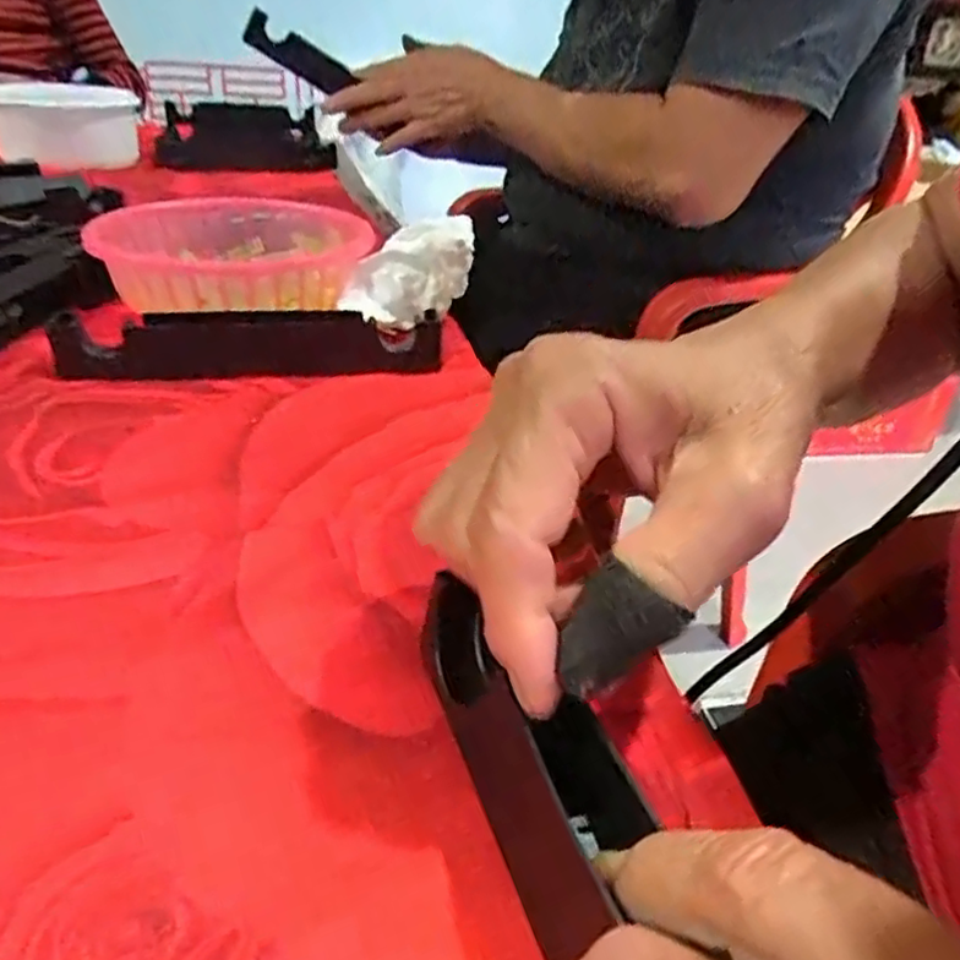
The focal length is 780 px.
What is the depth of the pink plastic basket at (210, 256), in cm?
50.0
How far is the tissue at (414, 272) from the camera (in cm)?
47.5
